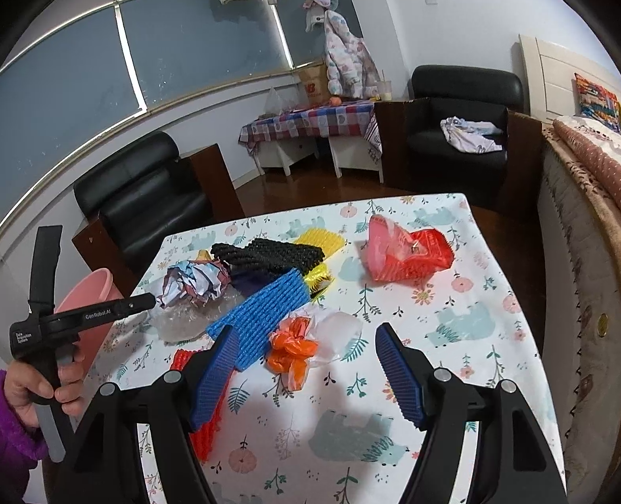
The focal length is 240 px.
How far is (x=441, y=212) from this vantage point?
289 millimetres

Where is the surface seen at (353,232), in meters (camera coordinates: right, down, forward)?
(0.054, -0.025, 0.306)

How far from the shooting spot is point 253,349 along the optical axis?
0.604ft

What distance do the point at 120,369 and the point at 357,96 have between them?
1.966 meters

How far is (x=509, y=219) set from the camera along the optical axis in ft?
3.027

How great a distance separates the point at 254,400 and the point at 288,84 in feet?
8.845

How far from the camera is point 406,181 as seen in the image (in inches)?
51.39

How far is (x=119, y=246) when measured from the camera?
92.6cm

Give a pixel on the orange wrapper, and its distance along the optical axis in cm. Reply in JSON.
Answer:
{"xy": [290, 349], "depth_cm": 15.2}

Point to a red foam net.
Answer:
[207,424]

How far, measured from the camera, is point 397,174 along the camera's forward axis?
4.343 feet

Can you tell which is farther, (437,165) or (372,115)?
(372,115)

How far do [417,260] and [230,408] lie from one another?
206mm

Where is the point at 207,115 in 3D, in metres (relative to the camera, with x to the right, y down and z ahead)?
(-0.839, -1.139, 1.665)

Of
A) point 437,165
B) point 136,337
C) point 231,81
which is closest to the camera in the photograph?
point 136,337

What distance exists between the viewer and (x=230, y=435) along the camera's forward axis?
139 millimetres

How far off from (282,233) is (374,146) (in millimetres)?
1180

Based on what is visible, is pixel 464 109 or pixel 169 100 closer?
pixel 464 109

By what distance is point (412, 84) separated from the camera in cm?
132.4
